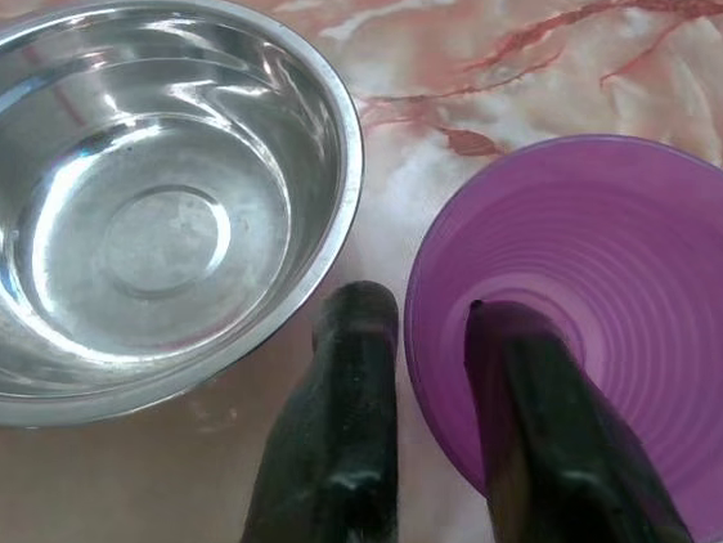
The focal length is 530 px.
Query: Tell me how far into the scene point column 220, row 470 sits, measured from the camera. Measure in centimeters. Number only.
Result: 16.0
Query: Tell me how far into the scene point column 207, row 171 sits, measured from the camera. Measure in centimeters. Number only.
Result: 19.8
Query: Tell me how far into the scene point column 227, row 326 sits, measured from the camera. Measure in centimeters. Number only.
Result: 17.4
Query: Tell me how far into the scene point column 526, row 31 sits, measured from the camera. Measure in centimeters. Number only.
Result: 24.2
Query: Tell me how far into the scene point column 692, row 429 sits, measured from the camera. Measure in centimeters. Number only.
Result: 11.8
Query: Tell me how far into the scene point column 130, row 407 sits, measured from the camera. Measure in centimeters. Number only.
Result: 12.3
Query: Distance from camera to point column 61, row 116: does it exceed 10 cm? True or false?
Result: True.
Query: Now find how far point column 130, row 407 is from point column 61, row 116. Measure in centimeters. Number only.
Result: 12.0
